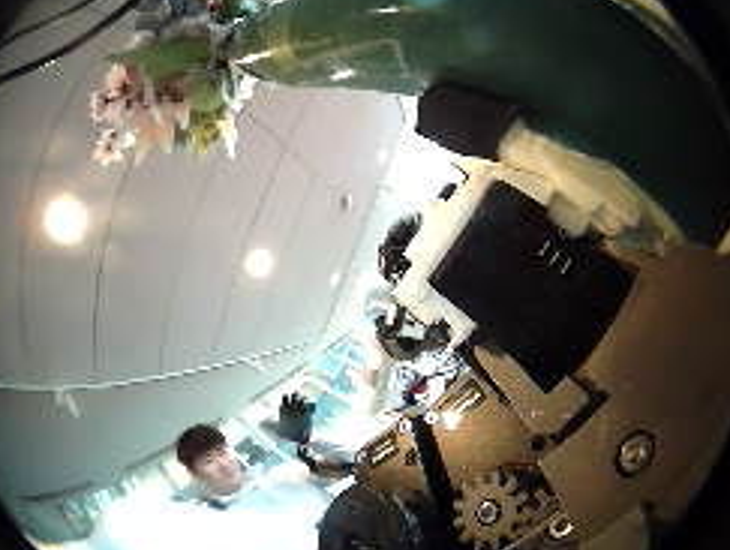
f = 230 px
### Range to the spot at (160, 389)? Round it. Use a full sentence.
The estimated depth of the spot at (160, 389) from the camera is 4 ft.

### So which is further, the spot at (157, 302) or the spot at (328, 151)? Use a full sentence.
Checking the spot at (157, 302) against the spot at (328, 151), the farther from the camera turns out to be the spot at (328, 151).

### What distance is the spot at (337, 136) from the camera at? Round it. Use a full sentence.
The camera is separated from the spot at (337, 136) by 8 ft.

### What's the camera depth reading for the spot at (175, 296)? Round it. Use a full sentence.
In camera coordinates, the spot at (175, 296) has a depth of 4 ft.

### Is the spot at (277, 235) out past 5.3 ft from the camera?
yes

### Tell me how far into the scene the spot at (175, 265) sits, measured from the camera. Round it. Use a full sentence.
The distance between the lens and the spot at (175, 265) is 4 ft.

